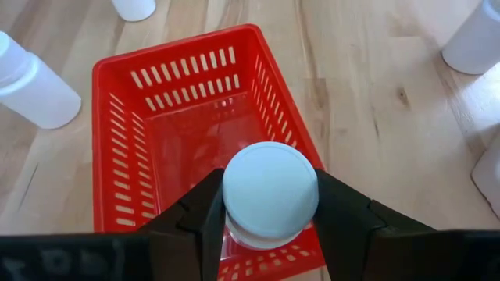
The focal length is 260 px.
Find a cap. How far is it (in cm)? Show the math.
Location: (269, 179)
Endpoints: (270, 142), (270, 238)
Span in pixels = 238 - 142 = 96 px
Real span ≈ 3.5 cm
Depth = focal length × real span / span in pixels = 260 × 3.5 / 96 = 9.5 cm
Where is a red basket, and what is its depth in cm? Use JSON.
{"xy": [191, 97], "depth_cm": 20.2}
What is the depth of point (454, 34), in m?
0.218
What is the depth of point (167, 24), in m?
0.263
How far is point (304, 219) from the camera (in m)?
0.088
